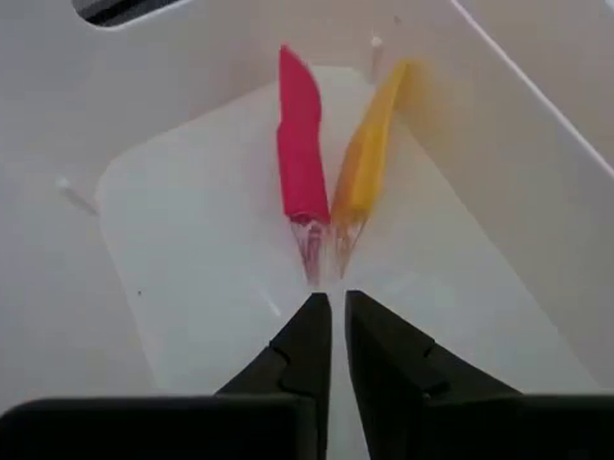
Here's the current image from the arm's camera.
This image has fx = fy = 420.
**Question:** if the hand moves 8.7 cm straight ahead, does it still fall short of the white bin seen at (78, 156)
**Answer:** No

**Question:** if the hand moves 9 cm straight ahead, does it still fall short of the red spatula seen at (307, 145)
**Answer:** No

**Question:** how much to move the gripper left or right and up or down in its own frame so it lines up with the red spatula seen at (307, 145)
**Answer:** Left: 0.6 cm / up: 3.6 cm

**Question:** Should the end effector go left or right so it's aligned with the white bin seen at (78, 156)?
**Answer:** left

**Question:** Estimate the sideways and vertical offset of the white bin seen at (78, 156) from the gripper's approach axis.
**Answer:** Left: 8.8 cm / up: 3.0 cm

